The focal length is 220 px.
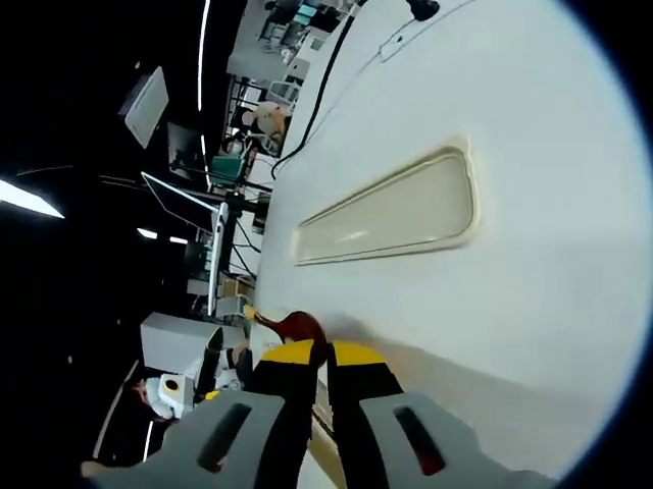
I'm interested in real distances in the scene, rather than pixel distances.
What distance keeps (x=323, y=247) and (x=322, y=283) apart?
3.8 centimetres

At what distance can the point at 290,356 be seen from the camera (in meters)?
0.088

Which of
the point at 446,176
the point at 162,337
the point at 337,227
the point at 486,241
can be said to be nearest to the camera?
the point at 486,241

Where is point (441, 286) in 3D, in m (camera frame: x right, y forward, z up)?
(0.059, 0.095, -0.022)

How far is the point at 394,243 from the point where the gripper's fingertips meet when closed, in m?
0.065

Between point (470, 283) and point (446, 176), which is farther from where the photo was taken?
point (446, 176)

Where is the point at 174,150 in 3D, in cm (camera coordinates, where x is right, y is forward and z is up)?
(-131.4, 144.0, 82.7)

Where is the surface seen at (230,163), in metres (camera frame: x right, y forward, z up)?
(-0.834, 1.703, 0.716)

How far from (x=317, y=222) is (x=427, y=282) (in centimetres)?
16.5

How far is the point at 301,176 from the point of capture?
351mm

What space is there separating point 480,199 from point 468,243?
23mm

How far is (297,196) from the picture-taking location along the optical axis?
0.351 meters

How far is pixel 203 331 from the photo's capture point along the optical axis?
3913 mm

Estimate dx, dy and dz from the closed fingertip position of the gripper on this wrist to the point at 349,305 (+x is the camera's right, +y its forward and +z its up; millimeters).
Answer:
(9, 36, 7)

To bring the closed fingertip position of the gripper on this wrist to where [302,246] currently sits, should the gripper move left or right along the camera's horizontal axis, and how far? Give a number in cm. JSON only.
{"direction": "left", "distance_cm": 3.8}

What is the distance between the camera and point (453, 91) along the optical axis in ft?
0.313

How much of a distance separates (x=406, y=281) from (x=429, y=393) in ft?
0.219

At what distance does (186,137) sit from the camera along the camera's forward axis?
1.413 metres

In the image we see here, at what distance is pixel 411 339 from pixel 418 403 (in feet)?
0.191

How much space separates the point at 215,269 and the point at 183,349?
410.5 centimetres

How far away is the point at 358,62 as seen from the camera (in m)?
0.239

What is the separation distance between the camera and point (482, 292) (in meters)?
0.074

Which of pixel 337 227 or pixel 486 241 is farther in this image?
pixel 337 227

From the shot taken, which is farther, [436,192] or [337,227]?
[337,227]

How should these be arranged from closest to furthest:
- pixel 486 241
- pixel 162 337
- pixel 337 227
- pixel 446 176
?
pixel 486 241 < pixel 446 176 < pixel 337 227 < pixel 162 337

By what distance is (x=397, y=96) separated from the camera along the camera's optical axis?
5.91 inches

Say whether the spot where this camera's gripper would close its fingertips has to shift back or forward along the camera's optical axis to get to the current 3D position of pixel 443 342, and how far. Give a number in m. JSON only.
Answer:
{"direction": "back", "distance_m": 0.042}
